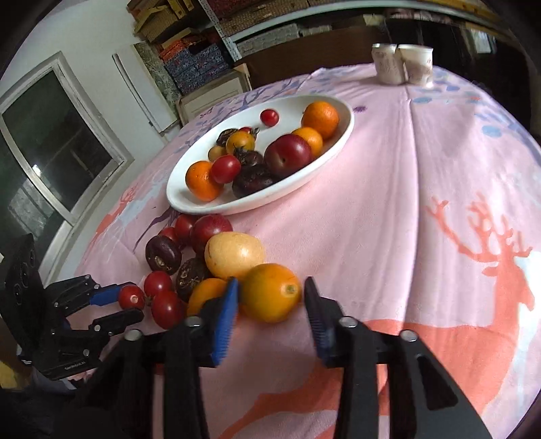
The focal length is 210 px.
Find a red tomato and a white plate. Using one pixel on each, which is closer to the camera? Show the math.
Red tomato: pixel (226, 168), depth ≈ 19.2 cm
White plate: pixel (290, 107), depth ≈ 29.7 cm
Depths: 19.2 < 29.7
Closer: red tomato
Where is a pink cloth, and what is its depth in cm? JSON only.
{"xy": [402, 258], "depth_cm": 11.5}
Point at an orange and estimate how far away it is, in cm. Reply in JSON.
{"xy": [320, 116], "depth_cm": 19.0}
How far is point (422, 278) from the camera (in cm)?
10.1
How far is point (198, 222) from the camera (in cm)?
16.9
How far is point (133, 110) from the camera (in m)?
1.04
